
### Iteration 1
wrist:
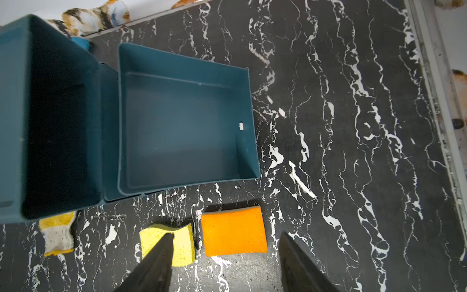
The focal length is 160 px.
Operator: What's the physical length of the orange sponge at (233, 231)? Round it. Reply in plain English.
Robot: Best guess, 11 cm.

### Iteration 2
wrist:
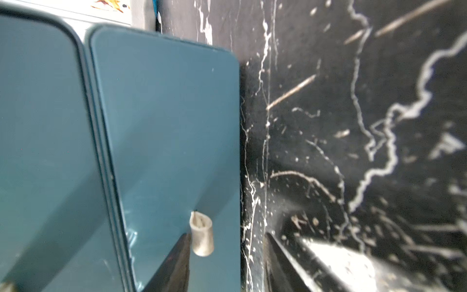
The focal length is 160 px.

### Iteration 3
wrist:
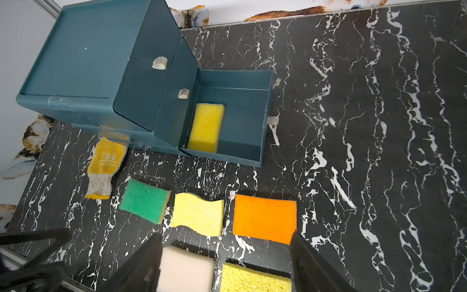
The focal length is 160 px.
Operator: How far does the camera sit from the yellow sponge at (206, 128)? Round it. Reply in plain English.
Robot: I'd estimate 38 cm.
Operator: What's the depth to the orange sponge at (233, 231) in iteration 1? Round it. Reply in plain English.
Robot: Maybe 30 cm.
